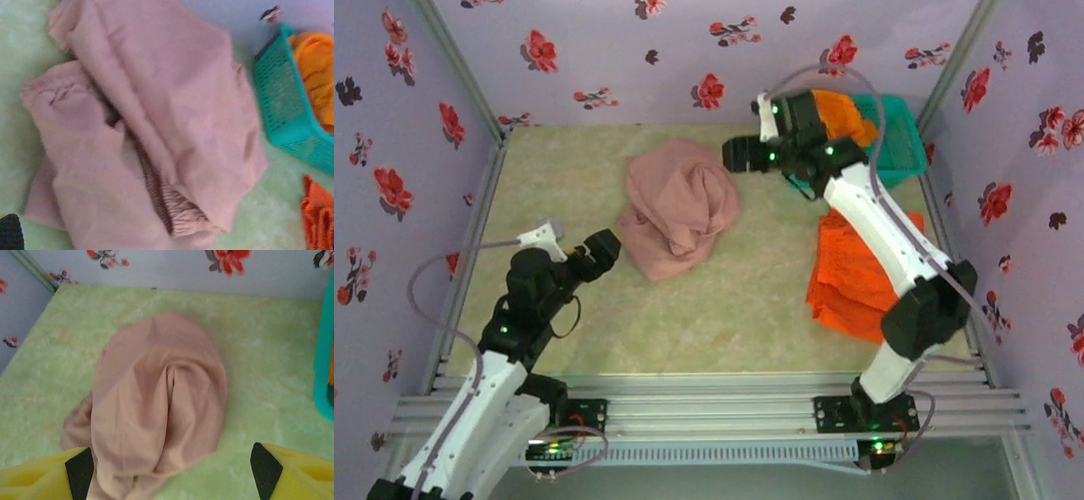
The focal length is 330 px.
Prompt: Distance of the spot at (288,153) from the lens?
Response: ~63.0 cm.

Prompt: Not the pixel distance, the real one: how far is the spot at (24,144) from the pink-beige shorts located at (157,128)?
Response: ~11.9 cm.

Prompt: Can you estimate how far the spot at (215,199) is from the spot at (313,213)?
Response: ~36.4 cm.

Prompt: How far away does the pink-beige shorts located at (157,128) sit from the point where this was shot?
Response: ~29.2 cm.

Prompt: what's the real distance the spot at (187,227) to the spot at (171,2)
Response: ~26.9 cm.

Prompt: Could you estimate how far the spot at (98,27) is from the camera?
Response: ~32.6 cm.

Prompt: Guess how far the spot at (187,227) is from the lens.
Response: ~29.3 cm.

